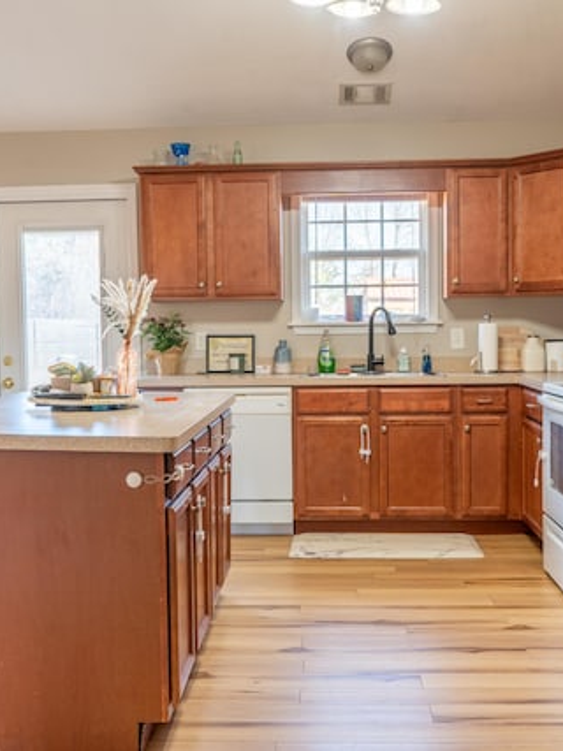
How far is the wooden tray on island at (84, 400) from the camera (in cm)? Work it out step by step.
Edge pixels: (29, 400), (139, 404)
Physical size ≈ 37.3 cm
Apparent size = √((139 − 29)² + (404 − 400)²) = 110 px
Focal length ≈ 720 px
Distance = focal length × physical size / apparent size = 720 × 37.3 / 110 = 244.1 cm
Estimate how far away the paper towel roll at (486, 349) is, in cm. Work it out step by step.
Edge pixels: (488, 319), (488, 373)
Physical size ≈ 32.4 cm
Apparent size = 373 − 319 = 54 px
Distance = focal length × physical size / apparent size = 720 × 32.4 / 54 = 432.0 cm
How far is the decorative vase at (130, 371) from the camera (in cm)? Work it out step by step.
Edge pixels: (130, 341), (127, 396)
Physical size ≈ 19.7 cm
Apparent size = √((130 − 127)² + (396 − 341)²) = 55 px
Distance = focal length × physical size / apparent size = 720 × 19.7 / 55 = 257.9 cm
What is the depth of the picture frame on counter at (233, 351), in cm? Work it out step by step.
Edge pixels: (205, 353), (255, 353)
Physical size ≈ 31.2 cm
Apparent size = 255 − 205 = 50 px
Distance = focal length × physical size / apparent size = 720 × 31.2 / 50 = 449.3 cm
